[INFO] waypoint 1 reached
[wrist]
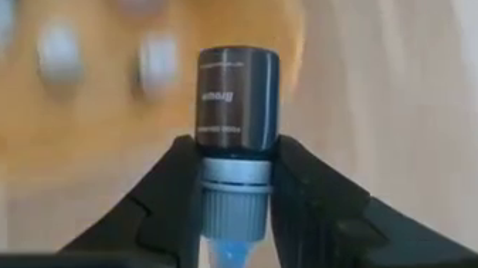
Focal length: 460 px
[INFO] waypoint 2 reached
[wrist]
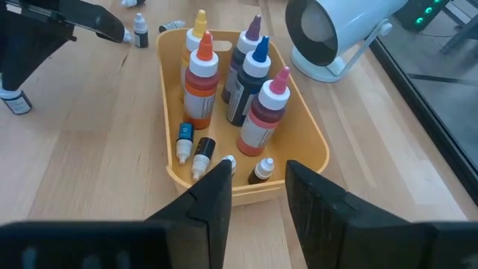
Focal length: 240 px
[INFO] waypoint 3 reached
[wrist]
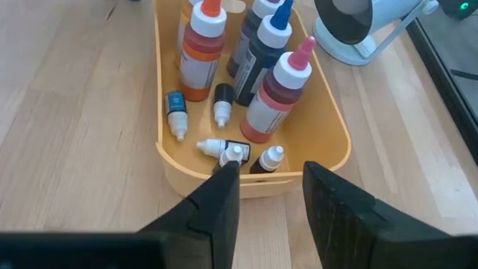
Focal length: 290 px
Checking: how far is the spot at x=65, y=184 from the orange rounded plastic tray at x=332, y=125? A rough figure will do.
Roughly 22 centimetres in a straight line.
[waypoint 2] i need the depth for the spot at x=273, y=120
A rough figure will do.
It's roughly 24 centimetres from the lens.
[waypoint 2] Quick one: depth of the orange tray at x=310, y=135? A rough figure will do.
Around 24 centimetres.
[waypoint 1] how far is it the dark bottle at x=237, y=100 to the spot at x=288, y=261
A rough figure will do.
Just about 3 centimetres.
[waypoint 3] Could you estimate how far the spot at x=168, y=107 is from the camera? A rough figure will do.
Depth: 27 centimetres.
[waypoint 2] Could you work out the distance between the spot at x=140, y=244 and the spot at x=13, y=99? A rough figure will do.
About 31 centimetres.
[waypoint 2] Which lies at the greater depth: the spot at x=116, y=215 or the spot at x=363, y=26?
It's the spot at x=363, y=26.
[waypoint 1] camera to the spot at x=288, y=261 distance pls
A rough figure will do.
Around 9 centimetres.
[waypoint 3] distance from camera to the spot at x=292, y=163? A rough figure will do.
28 centimetres or so.
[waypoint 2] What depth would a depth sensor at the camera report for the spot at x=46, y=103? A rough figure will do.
Its depth is about 28 centimetres.
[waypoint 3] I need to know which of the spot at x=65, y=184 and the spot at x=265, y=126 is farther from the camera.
The farther one is the spot at x=265, y=126.
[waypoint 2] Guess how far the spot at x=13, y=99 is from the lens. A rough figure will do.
I'd say 25 centimetres.
